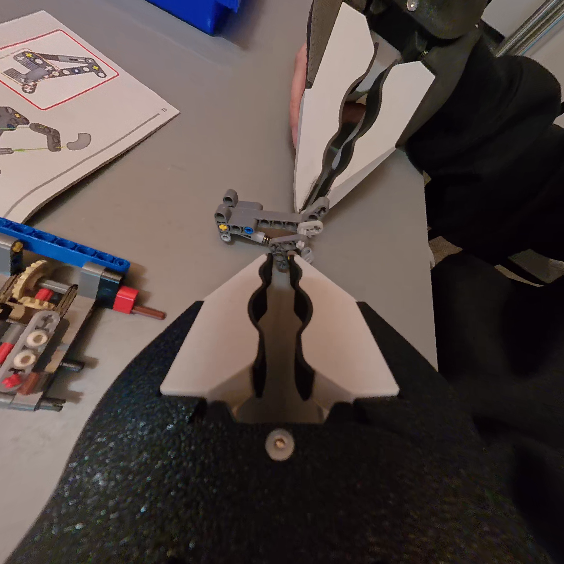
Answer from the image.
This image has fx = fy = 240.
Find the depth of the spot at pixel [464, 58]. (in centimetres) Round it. Around 13 centimetres.
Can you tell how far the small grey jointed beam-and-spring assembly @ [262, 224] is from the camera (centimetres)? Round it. Around 15 centimetres.
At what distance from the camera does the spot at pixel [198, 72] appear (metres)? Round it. 0.19 metres or so.
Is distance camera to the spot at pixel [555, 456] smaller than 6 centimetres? No
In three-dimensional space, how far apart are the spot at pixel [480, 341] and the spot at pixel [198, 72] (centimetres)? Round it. approx 32 centimetres
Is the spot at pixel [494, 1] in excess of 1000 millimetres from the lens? Yes
